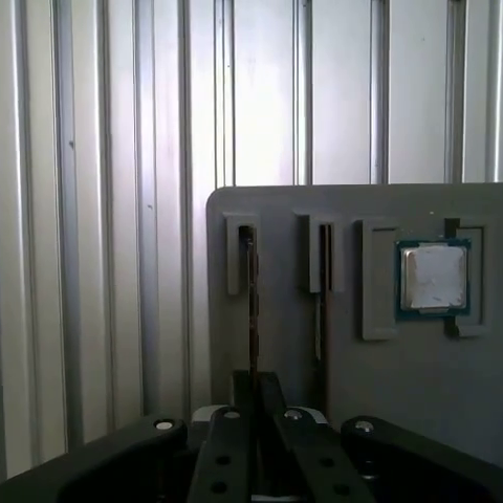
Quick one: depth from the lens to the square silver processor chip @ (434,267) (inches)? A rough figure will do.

I'd estimate 8 inches.

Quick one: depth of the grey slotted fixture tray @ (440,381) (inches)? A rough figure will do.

I'd estimate 8 inches.

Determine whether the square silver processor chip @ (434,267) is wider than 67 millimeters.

No.

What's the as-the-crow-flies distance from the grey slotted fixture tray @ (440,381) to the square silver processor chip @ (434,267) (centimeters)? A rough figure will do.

About 6 centimeters, straight-line.

